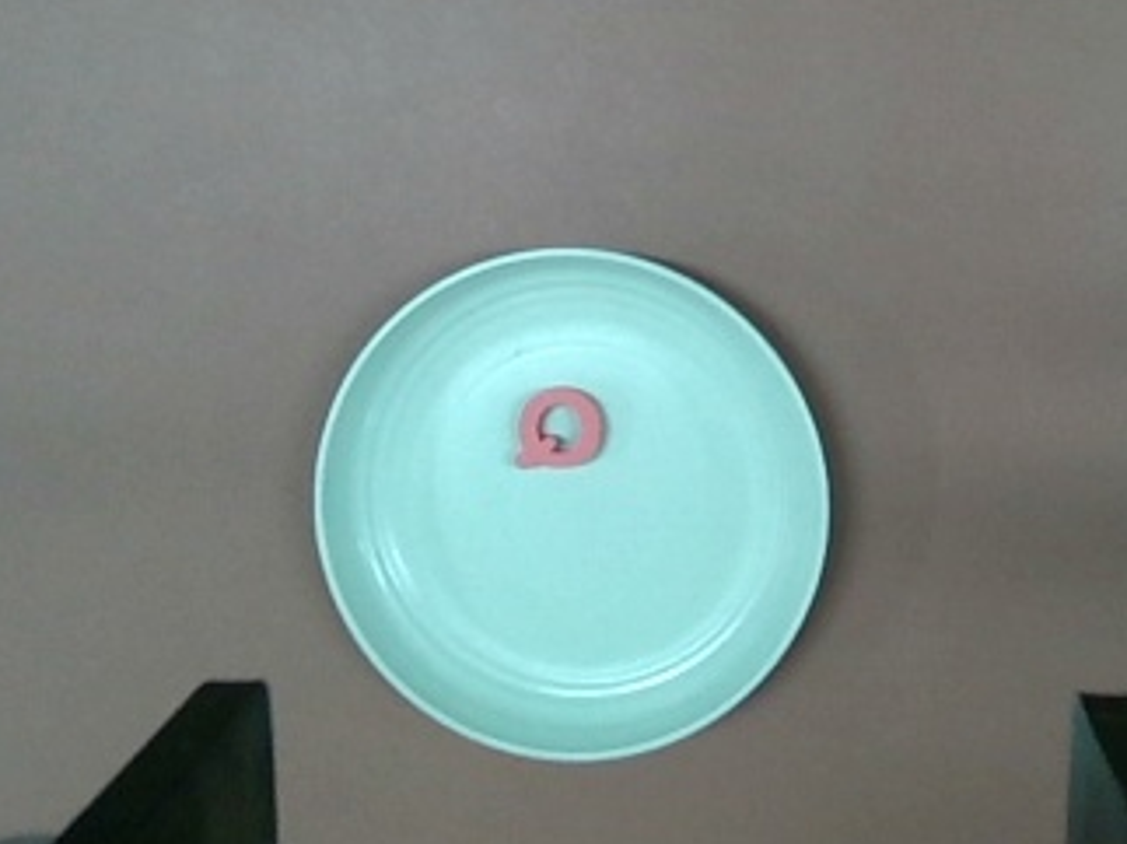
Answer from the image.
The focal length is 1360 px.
I'm about to grab the pale mint green round plate. How wide is it? (Unit: millimeters) No need to be exact. Just the number. Answer: 199
What is the distance between the camera and the pale mint green round plate? (Unit: millimeters) No need to be exact. Just the number. Answer: 542
